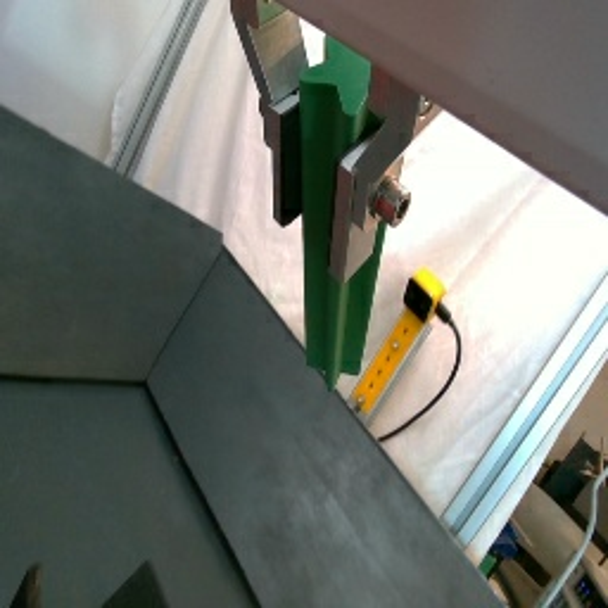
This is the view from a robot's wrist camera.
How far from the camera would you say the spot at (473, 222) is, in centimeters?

Looks like 56.5 centimeters.

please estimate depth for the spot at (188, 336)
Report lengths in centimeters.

55.0 centimeters or so.

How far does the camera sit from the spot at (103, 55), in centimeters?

Close to 86.5 centimeters.

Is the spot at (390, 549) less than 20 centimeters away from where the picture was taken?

Nope

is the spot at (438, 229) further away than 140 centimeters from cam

Nope

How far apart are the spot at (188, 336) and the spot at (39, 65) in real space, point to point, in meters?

They're about 0.632 meters apart.

